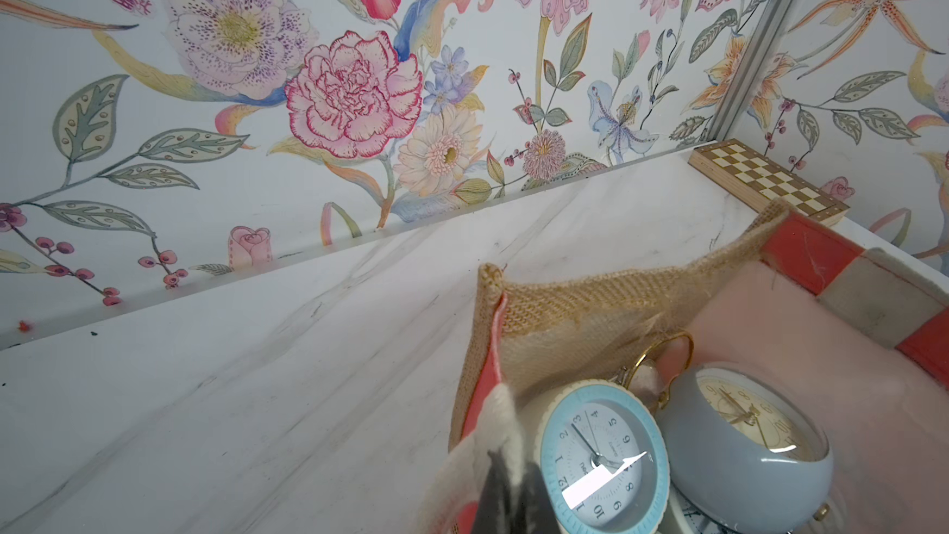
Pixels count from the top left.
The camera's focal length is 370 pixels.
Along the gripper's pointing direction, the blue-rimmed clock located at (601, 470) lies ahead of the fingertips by 6.7cm.
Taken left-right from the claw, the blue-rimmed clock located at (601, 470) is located 4.4cm right.
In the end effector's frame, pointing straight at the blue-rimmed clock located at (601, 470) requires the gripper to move down.
